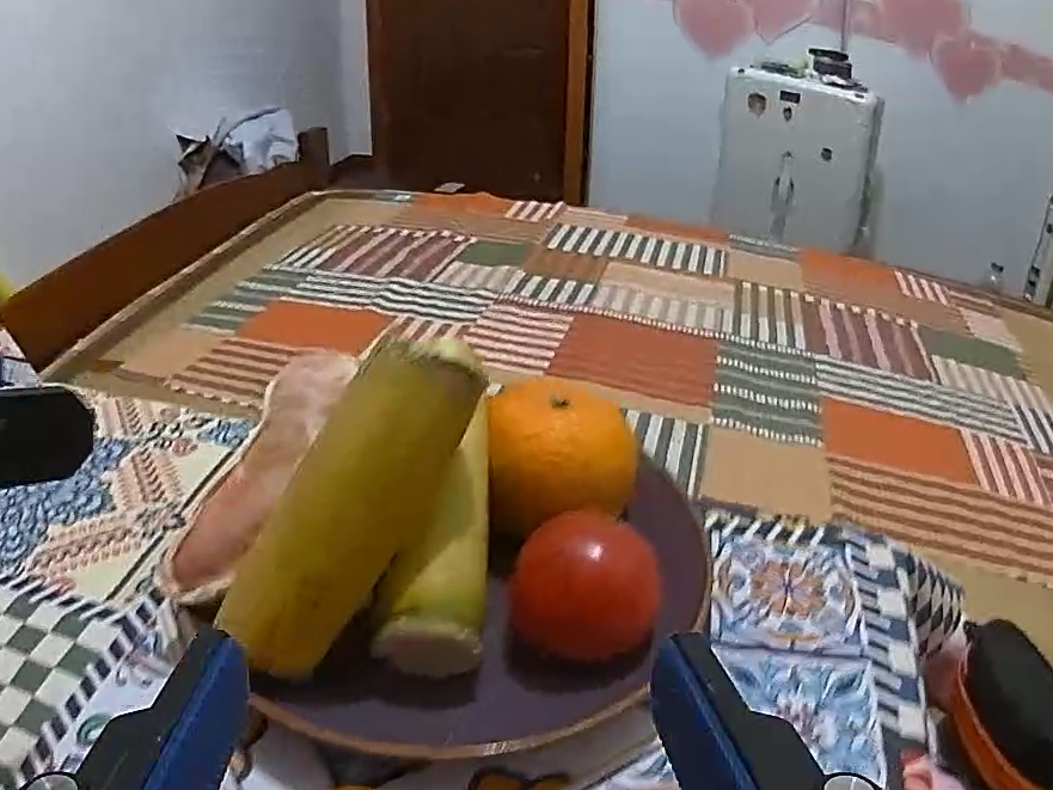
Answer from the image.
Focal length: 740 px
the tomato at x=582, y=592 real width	4.6 centimeters
